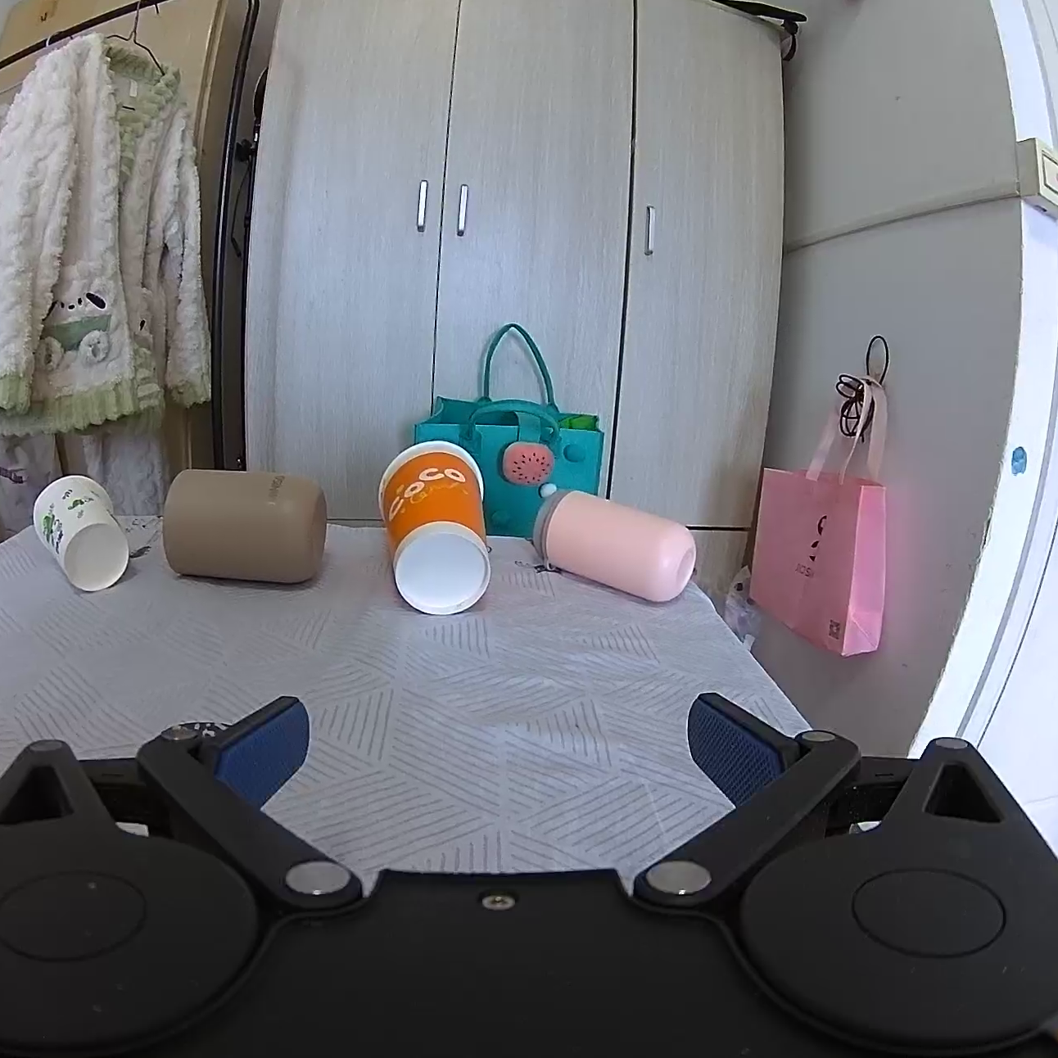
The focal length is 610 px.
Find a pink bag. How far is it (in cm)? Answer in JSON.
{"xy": [821, 559], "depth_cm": 87.8}
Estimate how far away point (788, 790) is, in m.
0.07
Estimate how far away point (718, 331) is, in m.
1.10
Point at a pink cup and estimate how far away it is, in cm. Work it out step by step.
Pixel: (618, 547)
Opposite edges: (536, 521), (694, 571)
Span in pixels = √((694 - 536)² + (571 - 521)²) = 166 px
Real span ≈ 12.6 cm
Depth = focal length × real span / span in pixels = 610 × 12.6 / 166 = 46.3 cm
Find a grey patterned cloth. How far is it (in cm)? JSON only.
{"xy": [408, 666], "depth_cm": 32.8}
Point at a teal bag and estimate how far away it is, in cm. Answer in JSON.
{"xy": [514, 453], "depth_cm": 92.1}
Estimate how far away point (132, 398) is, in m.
0.76
